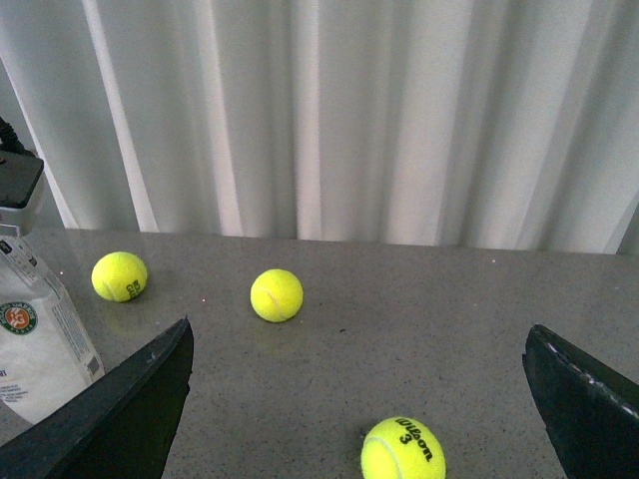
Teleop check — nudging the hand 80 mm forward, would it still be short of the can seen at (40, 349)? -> yep
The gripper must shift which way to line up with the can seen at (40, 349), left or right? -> left
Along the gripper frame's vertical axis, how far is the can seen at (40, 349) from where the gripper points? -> down 145 mm
